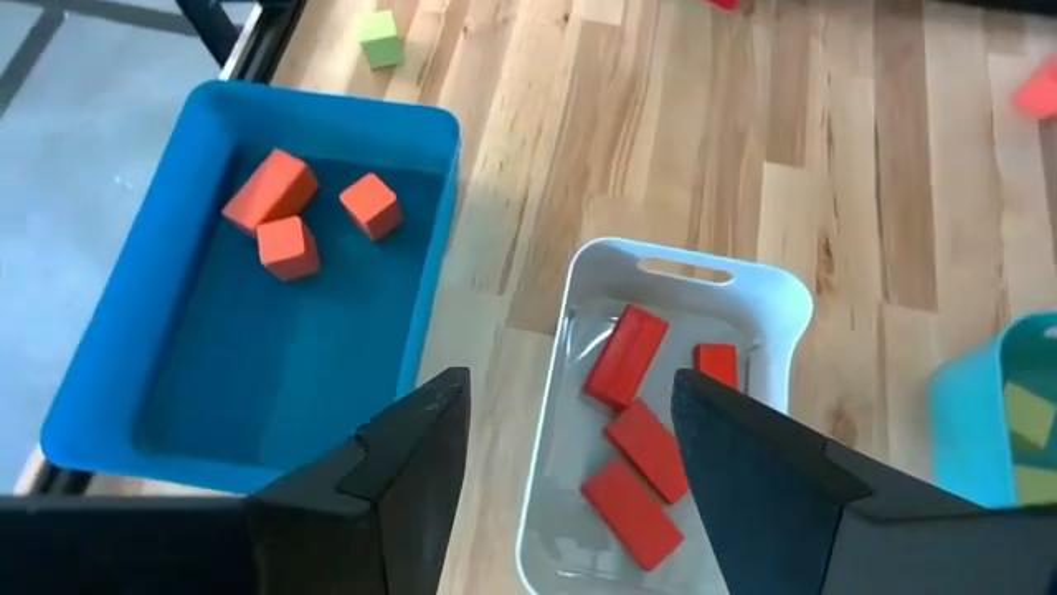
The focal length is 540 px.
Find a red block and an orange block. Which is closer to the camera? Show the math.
Red block: pixel (630, 509), depth ≈ 31.9 cm
Orange block: pixel (281, 187), depth ≈ 37.0 cm
Depths: 31.9 < 37.0
Closer to the camera: red block
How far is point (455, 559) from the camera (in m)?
0.32
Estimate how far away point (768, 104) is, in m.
0.44
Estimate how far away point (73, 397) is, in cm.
29.3
